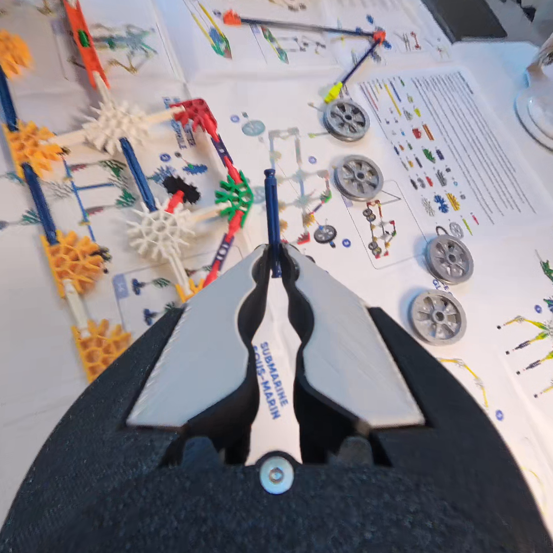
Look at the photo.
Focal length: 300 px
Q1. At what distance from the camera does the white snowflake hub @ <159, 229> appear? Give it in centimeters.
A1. 17.8 cm

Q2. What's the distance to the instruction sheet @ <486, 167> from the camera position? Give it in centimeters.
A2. 27.4 cm

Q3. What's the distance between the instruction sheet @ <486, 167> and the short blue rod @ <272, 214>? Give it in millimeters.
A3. 240 mm

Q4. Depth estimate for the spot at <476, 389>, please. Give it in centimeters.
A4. 20.1 cm

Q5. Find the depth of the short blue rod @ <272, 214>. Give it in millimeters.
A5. 149 mm

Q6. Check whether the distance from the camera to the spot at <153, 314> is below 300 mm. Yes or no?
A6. Yes

